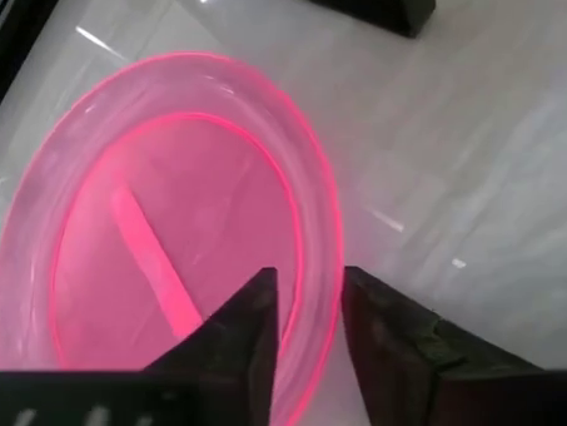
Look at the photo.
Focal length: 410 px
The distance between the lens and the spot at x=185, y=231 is 15.6 cm.
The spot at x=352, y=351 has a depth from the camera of 9.6 cm.
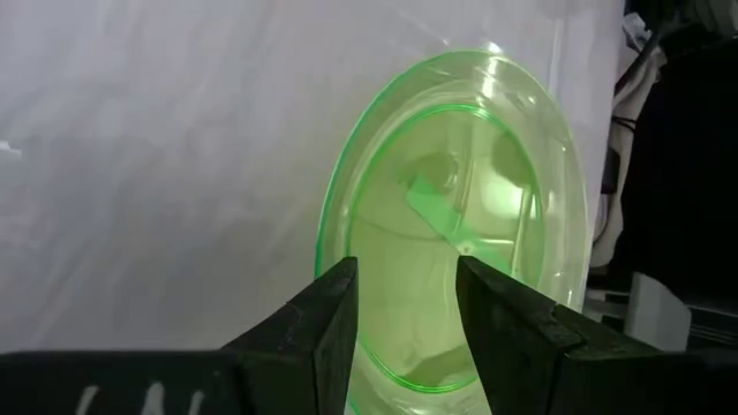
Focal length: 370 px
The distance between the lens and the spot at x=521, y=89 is 19.6 cm.
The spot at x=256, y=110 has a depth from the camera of 11.1 cm.
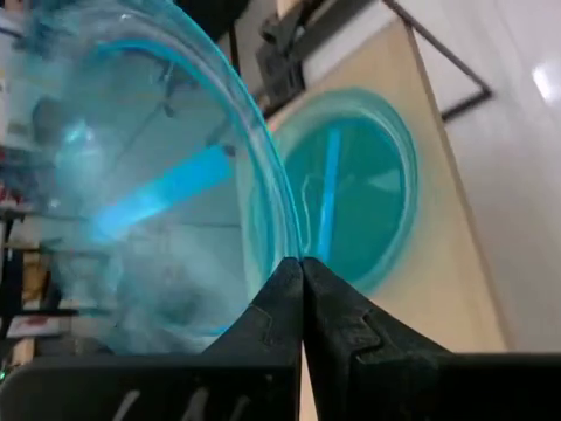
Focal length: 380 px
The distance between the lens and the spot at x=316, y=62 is 50.4 cm.
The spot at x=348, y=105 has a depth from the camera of 24.6 cm.
